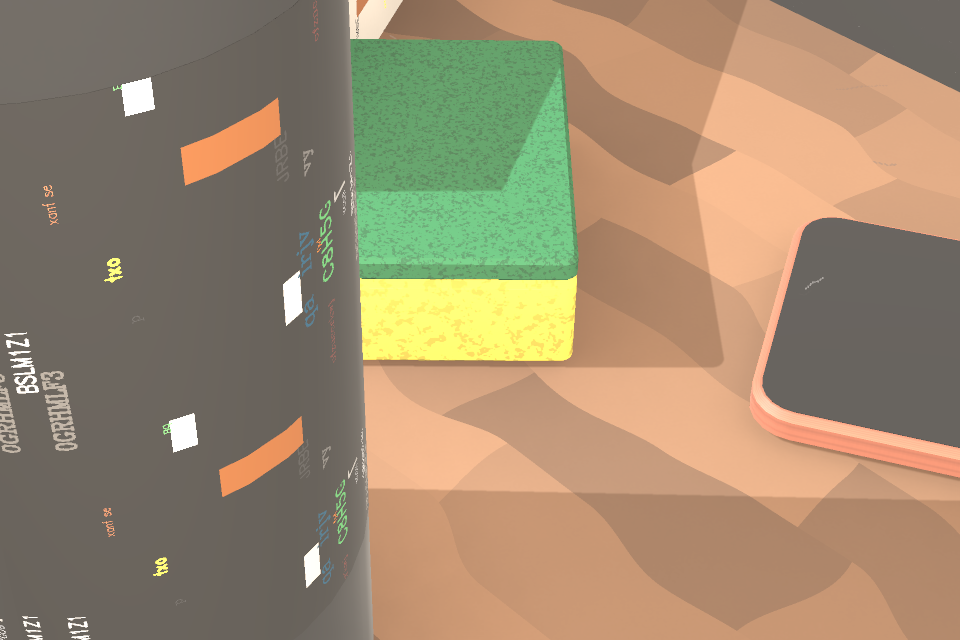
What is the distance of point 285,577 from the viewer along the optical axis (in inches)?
10.91

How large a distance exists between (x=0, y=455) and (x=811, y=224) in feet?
0.79

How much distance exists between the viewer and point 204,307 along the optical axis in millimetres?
232

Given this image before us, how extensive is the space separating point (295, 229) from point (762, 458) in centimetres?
16.8

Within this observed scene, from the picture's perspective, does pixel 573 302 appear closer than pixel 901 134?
Yes

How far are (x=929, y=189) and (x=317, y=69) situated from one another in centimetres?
26.1

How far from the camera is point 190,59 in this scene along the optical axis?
208mm

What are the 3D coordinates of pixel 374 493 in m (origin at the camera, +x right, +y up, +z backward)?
(-0.022, -0.037, -0.368)

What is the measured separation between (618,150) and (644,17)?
0.07 metres

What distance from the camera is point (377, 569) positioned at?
352 mm

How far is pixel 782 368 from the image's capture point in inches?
15.23

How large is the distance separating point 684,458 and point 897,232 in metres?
0.09

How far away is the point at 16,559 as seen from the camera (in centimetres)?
25.3

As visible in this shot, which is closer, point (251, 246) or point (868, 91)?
point (251, 246)

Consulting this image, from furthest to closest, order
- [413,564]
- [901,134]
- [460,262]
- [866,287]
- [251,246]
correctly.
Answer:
[901,134], [866,287], [460,262], [413,564], [251,246]

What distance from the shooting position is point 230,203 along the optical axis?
0.739ft

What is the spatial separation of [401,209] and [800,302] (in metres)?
0.10

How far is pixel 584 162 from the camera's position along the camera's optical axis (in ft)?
1.50

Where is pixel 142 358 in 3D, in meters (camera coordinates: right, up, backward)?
(-0.045, -0.005, -0.232)

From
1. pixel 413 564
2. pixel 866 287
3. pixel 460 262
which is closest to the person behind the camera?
pixel 413 564

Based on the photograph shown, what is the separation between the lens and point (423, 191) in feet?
1.30

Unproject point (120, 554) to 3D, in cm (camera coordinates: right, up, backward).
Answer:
(-5.2, -3.4, -25.4)

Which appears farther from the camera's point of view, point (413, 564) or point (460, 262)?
point (460, 262)
